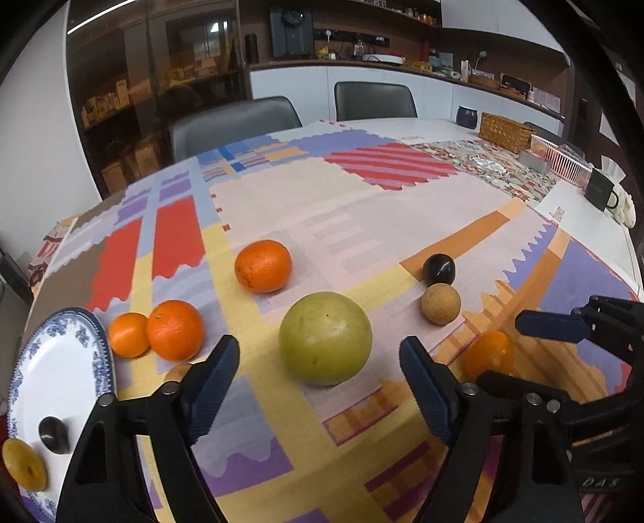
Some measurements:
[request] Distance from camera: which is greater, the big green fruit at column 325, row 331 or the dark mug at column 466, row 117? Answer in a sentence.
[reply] Measured from the camera, the farther of the big green fruit at column 325, row 331 and the dark mug at column 466, row 117 is the dark mug.
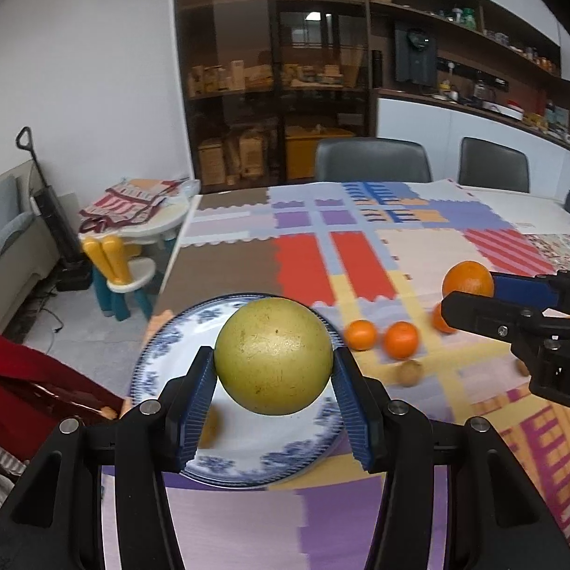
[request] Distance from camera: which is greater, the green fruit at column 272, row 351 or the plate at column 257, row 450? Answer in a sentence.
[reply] Measured from the camera, the farther of the green fruit at column 272, row 351 and the plate at column 257, row 450 is the plate.
